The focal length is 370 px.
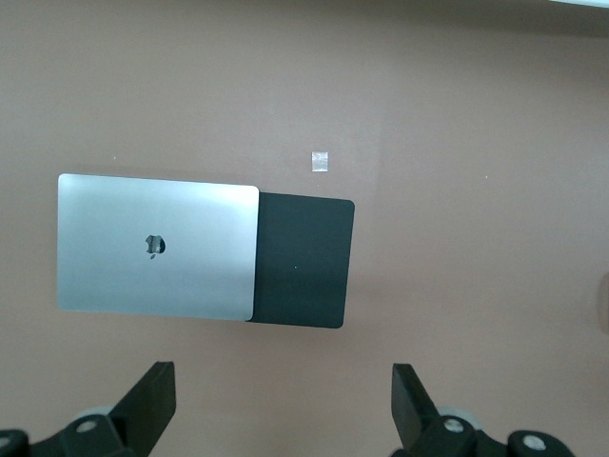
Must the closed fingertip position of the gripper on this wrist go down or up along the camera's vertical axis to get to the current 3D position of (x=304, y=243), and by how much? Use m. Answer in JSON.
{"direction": "up", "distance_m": 0.046}

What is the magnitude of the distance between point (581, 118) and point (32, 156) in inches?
33.87

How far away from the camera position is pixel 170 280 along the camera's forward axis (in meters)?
0.575

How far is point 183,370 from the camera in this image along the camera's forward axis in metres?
0.601

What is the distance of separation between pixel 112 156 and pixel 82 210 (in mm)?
95

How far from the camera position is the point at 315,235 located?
582 mm

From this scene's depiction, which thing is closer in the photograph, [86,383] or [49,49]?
[49,49]

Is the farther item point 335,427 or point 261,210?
point 335,427

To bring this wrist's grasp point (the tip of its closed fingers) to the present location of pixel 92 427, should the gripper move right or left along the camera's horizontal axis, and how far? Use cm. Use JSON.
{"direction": "left", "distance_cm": 5.0}

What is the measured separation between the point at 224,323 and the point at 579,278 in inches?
23.19

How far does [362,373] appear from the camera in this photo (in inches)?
23.99

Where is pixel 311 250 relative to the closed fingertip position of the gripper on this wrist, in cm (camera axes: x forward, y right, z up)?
(42.0, 1.7, 3.3)

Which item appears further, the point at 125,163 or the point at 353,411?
the point at 353,411

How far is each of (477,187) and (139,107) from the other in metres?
0.541

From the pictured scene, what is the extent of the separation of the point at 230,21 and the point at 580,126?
0.570 m

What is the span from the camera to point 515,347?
0.612 m

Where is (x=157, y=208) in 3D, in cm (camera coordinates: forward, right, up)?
(56.4, -23.0, 3.6)

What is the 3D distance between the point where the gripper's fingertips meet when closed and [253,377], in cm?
48.1

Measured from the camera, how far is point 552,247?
598 mm

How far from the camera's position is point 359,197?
581 millimetres

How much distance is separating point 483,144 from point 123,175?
56.7 centimetres

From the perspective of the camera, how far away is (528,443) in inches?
3.69

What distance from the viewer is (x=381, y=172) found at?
0.579 metres

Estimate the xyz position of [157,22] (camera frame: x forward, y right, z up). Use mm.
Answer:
(548, -225, 315)

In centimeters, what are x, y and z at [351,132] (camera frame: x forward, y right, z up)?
(57.2, 6.8, 15.5)
